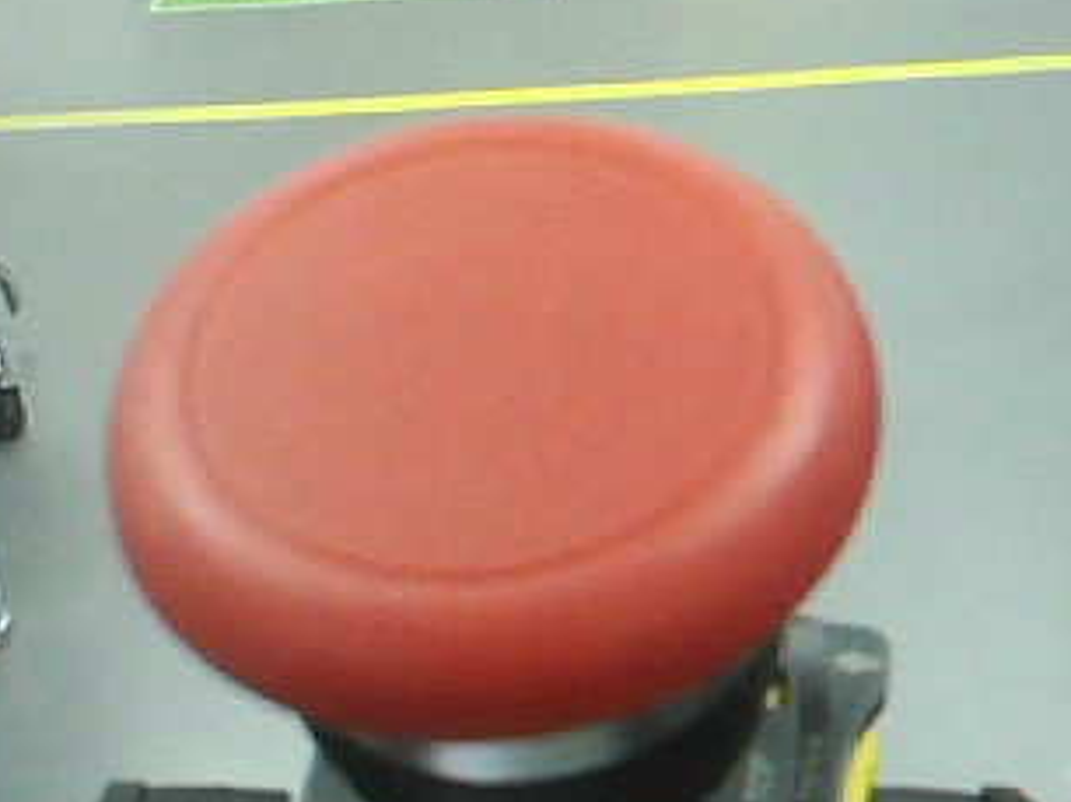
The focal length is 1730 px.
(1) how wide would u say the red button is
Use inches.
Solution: Approx. 1.5 inches
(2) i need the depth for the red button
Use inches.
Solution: Approx. 3.5 inches
